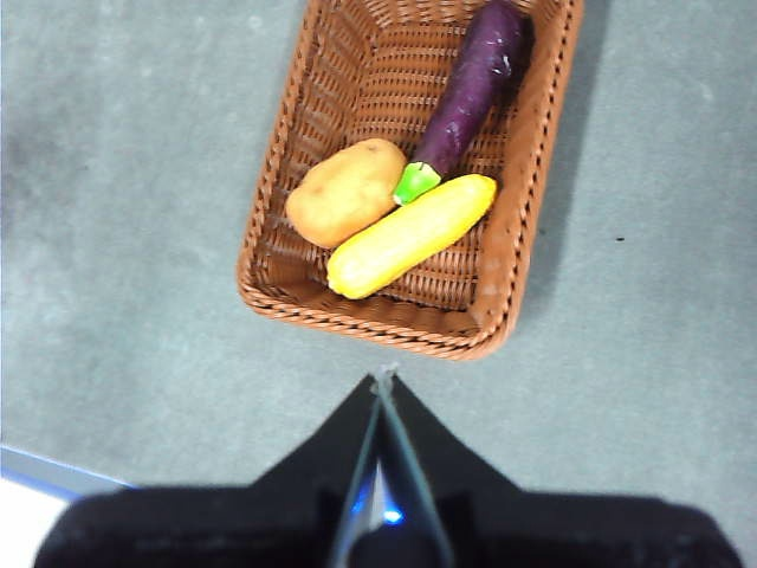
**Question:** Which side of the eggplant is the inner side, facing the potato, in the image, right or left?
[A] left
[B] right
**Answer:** [A] left

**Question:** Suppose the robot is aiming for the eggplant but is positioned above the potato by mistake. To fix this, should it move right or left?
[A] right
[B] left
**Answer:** [A] right

